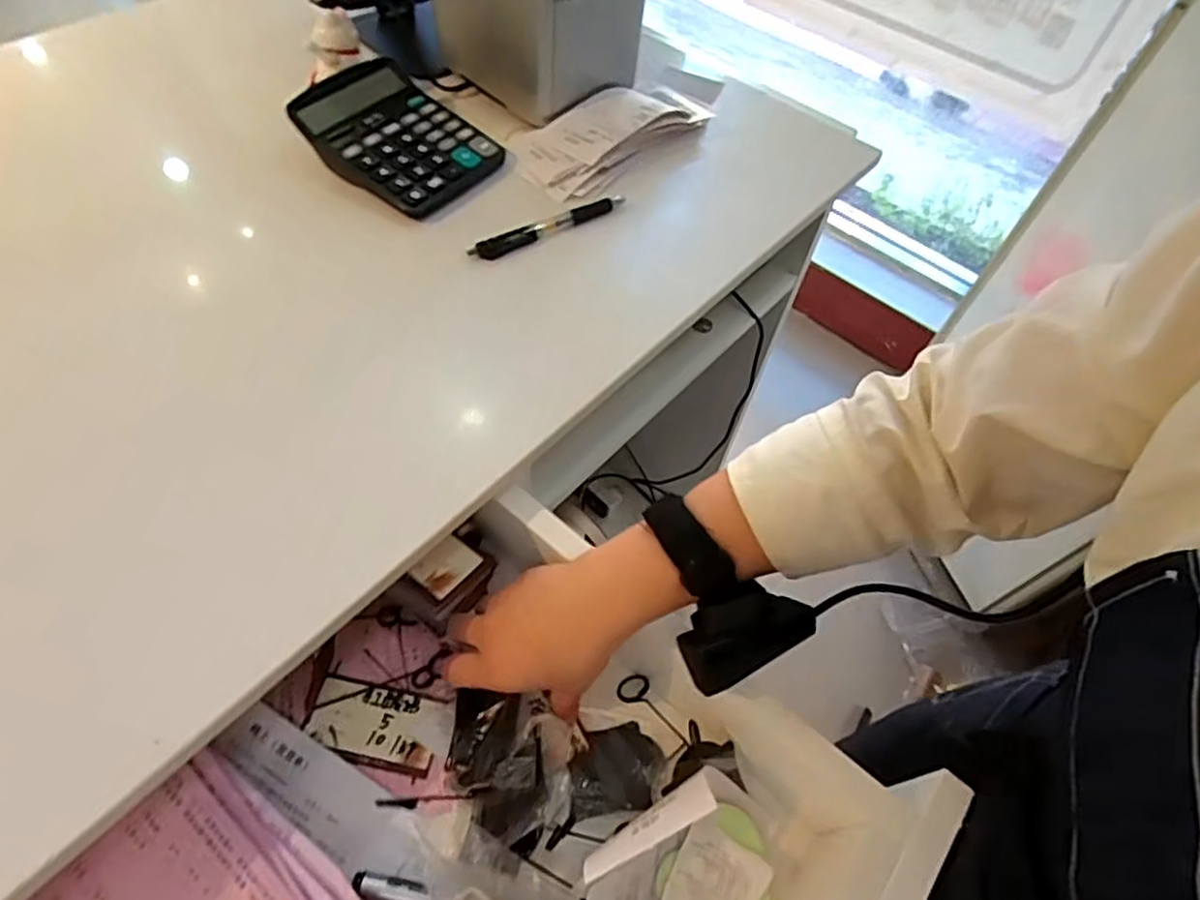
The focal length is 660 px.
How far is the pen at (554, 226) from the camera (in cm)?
53.3
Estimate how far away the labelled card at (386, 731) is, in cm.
43.5
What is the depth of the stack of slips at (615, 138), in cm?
60.3
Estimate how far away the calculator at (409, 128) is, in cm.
55.4
